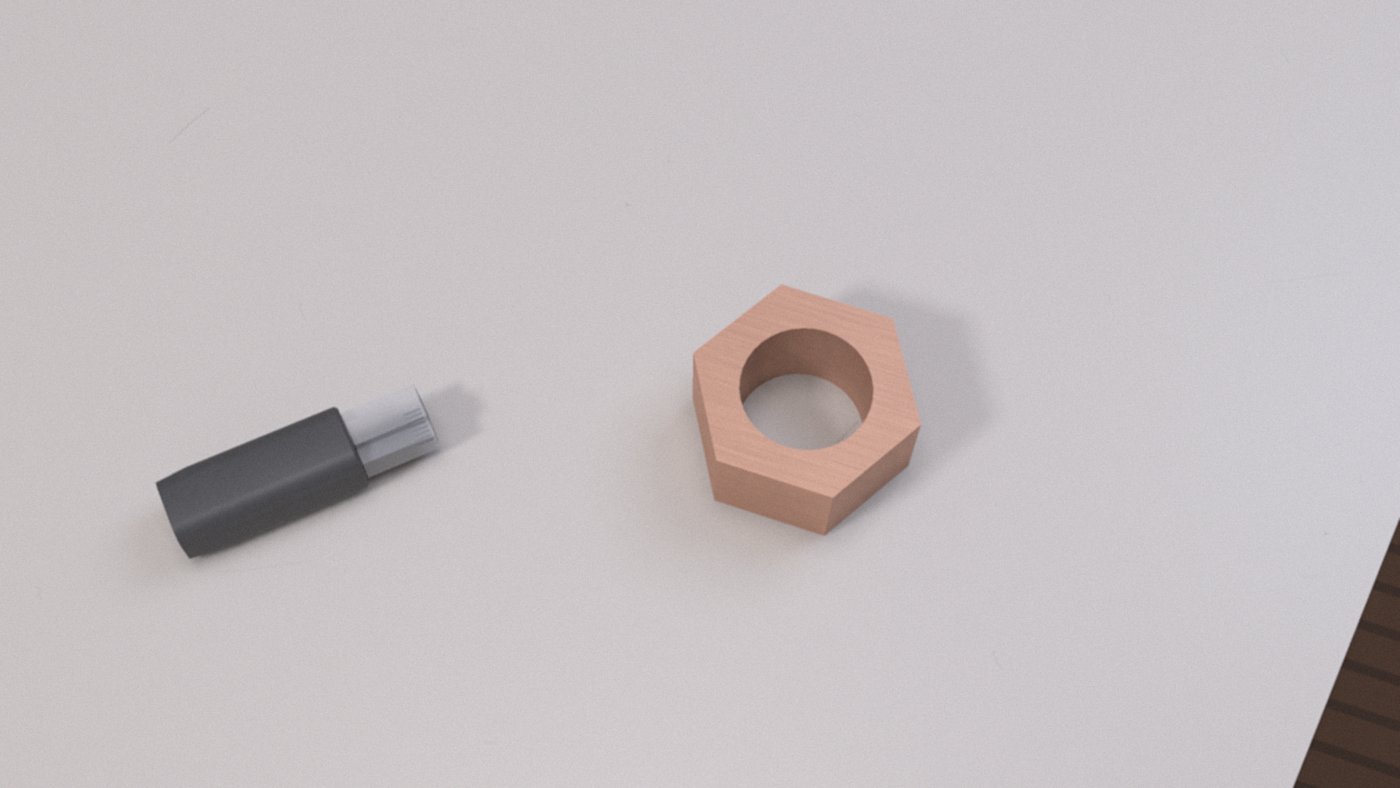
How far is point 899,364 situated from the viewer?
0.343 meters

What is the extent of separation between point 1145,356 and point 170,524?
19.1cm

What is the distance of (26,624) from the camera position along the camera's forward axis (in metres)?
0.341

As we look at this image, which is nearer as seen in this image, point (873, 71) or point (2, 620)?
point (2, 620)

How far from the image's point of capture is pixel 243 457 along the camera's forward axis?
341 millimetres

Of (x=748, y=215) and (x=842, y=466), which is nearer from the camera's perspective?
(x=842, y=466)

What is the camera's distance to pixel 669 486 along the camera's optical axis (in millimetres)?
354

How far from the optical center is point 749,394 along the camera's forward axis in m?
0.362

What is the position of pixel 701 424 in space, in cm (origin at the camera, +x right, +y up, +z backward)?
(0.0, -0.6, -35.2)

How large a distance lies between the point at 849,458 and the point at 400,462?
0.086 m

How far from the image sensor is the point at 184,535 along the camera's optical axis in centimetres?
33.6

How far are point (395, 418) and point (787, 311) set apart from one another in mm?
77

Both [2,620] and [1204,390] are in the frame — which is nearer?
[2,620]

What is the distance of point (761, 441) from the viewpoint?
336 millimetres

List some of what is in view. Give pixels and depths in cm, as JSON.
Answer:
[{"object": "plug", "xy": [293, 470], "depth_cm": 34.0}]

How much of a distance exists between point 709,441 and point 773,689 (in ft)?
0.155

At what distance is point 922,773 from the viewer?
0.332m

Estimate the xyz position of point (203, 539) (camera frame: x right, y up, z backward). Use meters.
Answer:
(-0.091, -0.027, -0.338)
